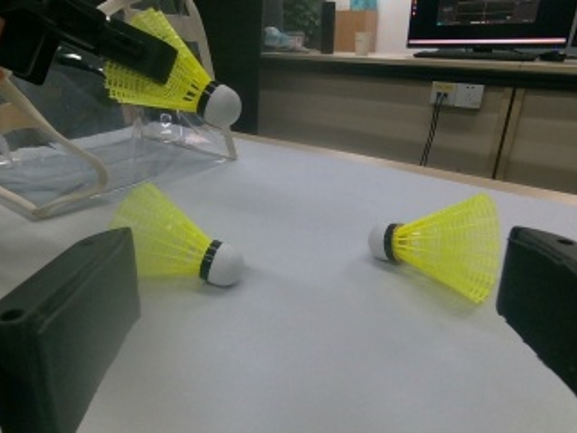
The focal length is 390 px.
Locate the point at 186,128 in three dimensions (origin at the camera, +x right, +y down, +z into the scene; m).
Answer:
(-0.125, -0.107, 0.479)

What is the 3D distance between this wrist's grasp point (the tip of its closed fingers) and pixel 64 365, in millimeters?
70

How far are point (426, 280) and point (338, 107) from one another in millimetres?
1447

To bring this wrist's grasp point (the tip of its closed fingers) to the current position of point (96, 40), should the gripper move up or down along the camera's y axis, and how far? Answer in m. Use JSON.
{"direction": "up", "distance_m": 0.104}

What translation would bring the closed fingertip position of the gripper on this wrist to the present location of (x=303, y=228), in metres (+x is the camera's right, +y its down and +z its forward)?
(0.006, 0.003, 0.217)

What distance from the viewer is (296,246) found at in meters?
0.30

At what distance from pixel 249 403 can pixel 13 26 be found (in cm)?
22.5

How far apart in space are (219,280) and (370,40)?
1.81 meters

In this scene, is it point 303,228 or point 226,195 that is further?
point 226,195

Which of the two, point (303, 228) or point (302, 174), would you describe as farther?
point (302, 174)

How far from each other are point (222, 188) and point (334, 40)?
1.61 m

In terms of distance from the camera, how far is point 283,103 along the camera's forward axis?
175.7cm

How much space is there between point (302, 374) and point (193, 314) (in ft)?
0.25

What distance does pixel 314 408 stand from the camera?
0.556 feet

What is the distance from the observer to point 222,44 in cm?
131.2

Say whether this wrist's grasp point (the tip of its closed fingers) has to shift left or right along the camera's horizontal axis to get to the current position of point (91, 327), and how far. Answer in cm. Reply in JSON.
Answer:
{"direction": "left", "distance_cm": 4.2}

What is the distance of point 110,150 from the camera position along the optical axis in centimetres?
43.0

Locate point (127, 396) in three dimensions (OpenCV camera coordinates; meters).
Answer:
(-0.072, 0.081, 0.174)

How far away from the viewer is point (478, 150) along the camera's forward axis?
1.38m

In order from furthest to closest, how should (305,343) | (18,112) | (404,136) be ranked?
(404,136) > (18,112) > (305,343)

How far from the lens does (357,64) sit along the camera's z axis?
4.954 ft

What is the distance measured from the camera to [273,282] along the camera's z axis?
25.7 cm

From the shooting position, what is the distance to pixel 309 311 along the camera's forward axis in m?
0.23

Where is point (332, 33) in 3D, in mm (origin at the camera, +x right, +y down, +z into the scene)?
(199, -825, 1762)

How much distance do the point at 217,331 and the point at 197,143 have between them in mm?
349

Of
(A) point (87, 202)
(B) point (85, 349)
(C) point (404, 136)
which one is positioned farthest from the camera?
(C) point (404, 136)

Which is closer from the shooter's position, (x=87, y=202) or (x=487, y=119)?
(x=87, y=202)
